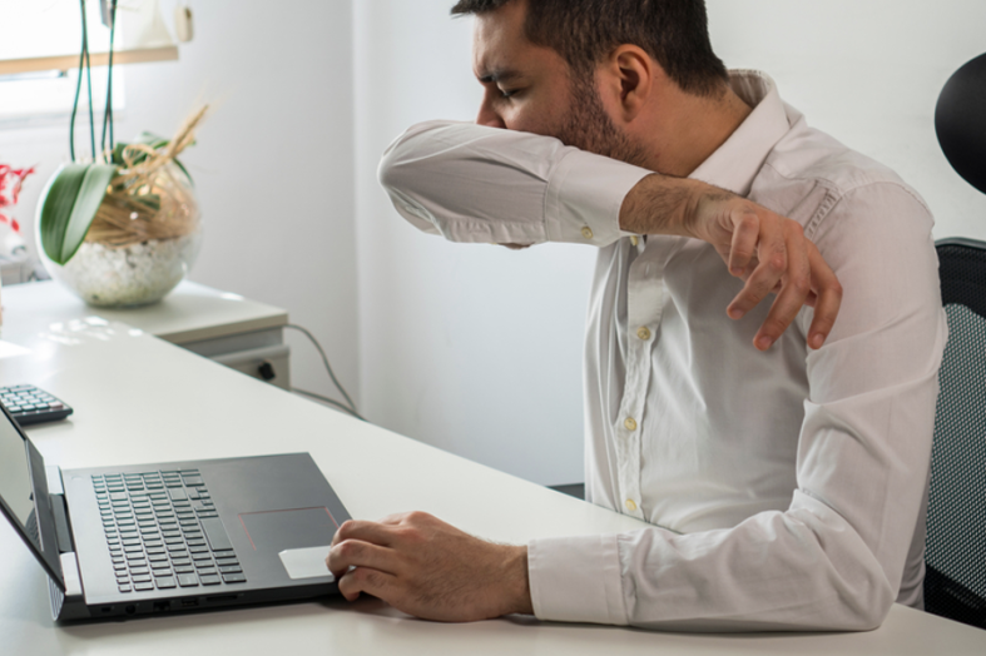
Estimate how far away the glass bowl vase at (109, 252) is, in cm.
190.5
